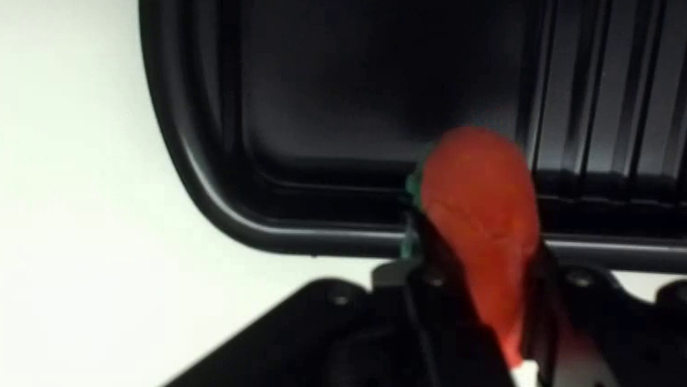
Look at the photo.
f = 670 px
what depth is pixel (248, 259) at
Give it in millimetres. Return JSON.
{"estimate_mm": 267}
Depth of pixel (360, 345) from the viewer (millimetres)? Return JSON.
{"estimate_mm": 119}
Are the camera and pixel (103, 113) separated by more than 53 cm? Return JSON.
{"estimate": false}
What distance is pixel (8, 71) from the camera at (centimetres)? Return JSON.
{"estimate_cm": 24.5}
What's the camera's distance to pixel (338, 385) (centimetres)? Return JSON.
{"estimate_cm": 12.2}
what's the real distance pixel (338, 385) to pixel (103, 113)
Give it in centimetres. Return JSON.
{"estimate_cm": 16.8}
